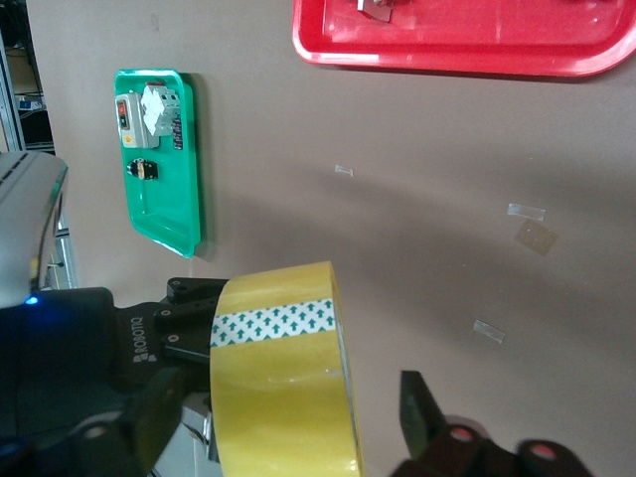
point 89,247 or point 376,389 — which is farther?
point 89,247

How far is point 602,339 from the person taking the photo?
0.332 m

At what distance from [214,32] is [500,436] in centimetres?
65.4

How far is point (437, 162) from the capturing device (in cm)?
39.2

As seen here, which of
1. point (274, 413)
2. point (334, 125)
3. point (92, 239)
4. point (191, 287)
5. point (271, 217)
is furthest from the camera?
point (92, 239)

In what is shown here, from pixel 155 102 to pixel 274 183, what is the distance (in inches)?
11.16

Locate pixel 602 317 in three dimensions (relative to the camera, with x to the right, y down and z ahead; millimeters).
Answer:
(243, 67, 328)

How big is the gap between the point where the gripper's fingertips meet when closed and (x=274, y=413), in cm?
1.7

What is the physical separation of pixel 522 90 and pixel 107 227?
3.425ft

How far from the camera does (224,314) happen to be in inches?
7.29

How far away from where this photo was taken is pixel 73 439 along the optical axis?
10.3cm

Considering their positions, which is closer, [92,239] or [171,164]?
[171,164]

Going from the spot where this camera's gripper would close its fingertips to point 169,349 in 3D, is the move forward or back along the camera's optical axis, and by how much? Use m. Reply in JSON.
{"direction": "forward", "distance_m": 0.045}

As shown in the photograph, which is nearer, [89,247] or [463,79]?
[463,79]

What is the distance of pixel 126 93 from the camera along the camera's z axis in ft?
2.279

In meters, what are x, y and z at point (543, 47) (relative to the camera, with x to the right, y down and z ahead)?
(0.177, -0.154, 0.304)

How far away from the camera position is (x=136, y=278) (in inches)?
39.12

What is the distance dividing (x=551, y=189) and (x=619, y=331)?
0.133 m

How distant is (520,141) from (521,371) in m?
0.226

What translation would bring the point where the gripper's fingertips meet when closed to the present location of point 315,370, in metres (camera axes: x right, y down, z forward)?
(0.009, -0.003, 0.003)

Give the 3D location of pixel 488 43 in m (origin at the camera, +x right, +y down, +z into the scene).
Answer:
(0.147, -0.172, 0.333)

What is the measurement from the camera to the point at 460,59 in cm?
33.6

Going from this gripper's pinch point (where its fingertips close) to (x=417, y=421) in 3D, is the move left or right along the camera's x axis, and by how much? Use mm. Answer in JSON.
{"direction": "right", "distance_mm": 42}

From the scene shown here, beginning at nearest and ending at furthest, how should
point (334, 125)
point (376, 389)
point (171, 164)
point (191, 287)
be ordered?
1. point (191, 287)
2. point (334, 125)
3. point (376, 389)
4. point (171, 164)

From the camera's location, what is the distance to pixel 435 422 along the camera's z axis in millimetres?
114

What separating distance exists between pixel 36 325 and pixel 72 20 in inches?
38.88

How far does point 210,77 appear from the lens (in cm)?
60.2
